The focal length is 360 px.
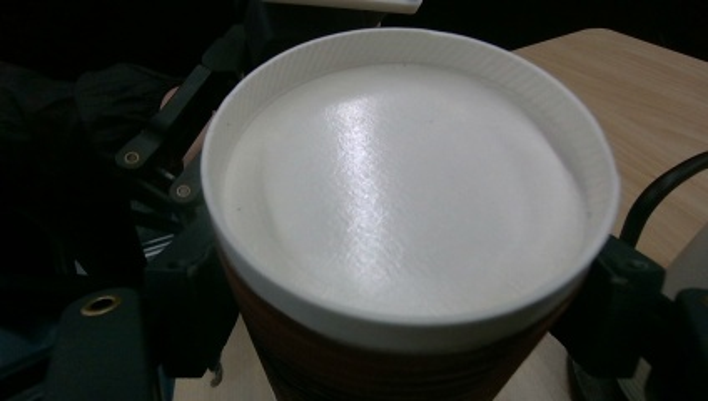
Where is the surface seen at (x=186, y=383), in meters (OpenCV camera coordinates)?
(-0.117, 0.129, 0.253)

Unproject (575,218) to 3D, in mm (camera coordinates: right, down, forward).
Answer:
(43, 3, 69)

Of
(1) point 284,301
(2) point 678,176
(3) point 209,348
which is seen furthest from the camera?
(2) point 678,176

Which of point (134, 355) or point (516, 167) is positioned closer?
point (134, 355)

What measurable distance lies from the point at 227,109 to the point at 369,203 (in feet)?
0.114

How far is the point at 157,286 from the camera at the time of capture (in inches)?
2.65

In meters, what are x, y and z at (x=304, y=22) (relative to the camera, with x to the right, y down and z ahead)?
(-0.019, -0.069, 0.141)

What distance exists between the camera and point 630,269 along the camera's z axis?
0.067 metres

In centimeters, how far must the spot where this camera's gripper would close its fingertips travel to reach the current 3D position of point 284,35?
8.1

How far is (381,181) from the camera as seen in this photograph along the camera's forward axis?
0.243 feet

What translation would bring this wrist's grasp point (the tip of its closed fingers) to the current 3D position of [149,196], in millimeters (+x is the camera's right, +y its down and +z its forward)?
(-86, -8, 25)

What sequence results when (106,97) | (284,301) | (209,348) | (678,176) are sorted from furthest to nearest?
1. (106,97)
2. (678,176)
3. (209,348)
4. (284,301)

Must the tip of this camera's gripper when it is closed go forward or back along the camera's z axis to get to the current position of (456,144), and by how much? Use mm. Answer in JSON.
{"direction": "back", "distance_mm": 33}

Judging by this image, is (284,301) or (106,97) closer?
(284,301)

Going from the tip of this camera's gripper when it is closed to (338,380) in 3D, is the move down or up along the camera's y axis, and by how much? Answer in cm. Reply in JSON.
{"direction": "down", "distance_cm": 2.4}

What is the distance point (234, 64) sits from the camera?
0.516ft

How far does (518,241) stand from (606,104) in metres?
0.420

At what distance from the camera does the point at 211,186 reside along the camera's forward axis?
64mm

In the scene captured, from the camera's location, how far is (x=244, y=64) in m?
0.162

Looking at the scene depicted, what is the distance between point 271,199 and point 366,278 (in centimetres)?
2.4

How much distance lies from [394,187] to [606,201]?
3.9cm

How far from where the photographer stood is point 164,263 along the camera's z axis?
69 millimetres

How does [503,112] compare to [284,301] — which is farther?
[503,112]

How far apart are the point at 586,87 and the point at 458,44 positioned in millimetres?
427

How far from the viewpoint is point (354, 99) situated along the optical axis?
0.086 meters

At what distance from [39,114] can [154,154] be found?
18.0 centimetres

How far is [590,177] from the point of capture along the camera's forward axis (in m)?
0.072
